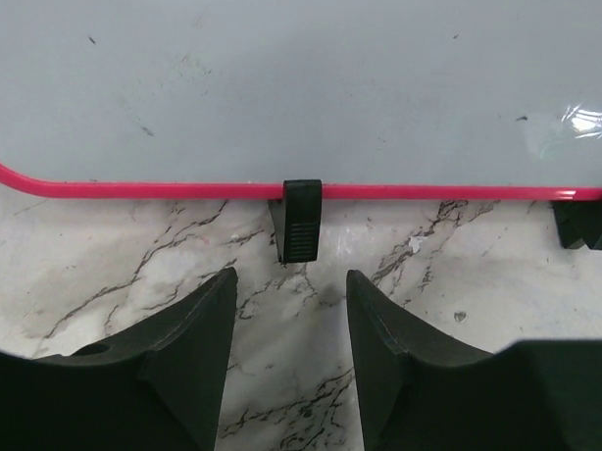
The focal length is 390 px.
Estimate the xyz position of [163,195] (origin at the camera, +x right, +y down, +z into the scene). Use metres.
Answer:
(-0.048, -0.010, 0.134)

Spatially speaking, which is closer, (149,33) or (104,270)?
(149,33)

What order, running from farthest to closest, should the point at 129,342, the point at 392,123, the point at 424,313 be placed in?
the point at 424,313 > the point at 392,123 > the point at 129,342

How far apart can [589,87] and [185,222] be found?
15.9 cm

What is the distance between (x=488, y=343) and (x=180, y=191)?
0.476 feet

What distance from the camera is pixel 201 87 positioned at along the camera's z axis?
115mm

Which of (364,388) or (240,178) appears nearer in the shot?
(364,388)

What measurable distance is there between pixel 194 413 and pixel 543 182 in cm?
15.4

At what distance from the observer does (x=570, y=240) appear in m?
0.181

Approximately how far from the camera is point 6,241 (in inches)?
5.73

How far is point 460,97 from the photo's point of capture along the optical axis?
0.129m

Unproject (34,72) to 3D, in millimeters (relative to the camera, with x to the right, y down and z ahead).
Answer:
(-74, -42, 107)

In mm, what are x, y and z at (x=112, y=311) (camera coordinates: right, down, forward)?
(-72, 33, 146)

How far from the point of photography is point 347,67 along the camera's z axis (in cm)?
11.8

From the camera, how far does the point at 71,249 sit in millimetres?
149

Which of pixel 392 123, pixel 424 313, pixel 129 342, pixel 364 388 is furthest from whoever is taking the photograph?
pixel 424 313

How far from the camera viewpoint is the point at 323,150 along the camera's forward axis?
133 mm

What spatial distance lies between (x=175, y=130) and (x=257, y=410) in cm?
10.6

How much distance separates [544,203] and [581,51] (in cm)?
8.6

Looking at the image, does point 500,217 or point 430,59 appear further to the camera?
point 500,217

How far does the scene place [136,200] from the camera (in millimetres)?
157

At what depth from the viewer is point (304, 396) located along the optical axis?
5.91 inches

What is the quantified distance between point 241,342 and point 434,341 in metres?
0.091
